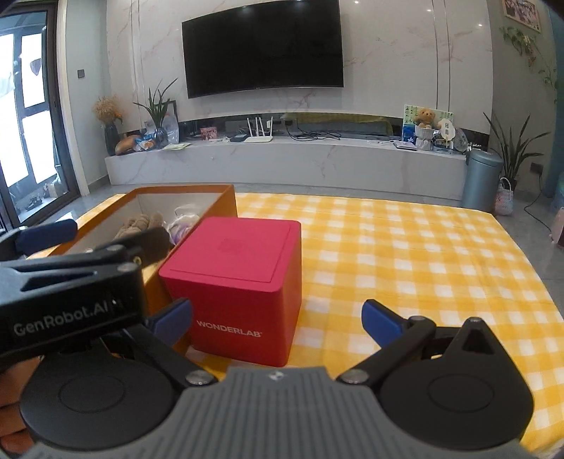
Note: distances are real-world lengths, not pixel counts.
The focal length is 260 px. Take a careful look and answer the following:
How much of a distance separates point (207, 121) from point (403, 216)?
1.855 meters

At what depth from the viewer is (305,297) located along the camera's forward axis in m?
0.339

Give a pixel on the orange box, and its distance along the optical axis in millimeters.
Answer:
[229, 201], 385 millimeters

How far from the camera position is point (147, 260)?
0.373 ft

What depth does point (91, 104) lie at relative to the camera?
1756 millimetres

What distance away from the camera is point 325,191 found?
5.492 feet

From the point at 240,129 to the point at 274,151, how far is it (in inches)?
16.21

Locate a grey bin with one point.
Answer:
(481, 178)

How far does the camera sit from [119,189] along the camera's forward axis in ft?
6.632

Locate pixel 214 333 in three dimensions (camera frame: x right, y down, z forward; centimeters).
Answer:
(-6.4, 9.5, 23.8)

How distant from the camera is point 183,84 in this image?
68.28 inches

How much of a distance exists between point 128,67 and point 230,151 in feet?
4.509

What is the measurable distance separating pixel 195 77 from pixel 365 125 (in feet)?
4.306

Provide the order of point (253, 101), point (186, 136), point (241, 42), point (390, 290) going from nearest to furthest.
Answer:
1. point (390, 290)
2. point (241, 42)
3. point (253, 101)
4. point (186, 136)

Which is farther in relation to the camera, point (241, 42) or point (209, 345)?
point (241, 42)

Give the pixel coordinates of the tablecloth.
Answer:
(405, 265)

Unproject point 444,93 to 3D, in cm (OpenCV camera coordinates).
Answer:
(114.3, -99.4, 135.7)

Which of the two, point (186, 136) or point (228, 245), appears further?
point (186, 136)

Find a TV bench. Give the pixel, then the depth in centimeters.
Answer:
(282, 159), 169.8 centimeters

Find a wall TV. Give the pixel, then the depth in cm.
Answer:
[263, 46], 142.2 cm

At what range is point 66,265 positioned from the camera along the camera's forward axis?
0.076 meters

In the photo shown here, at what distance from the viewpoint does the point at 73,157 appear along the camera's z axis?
69.35 inches
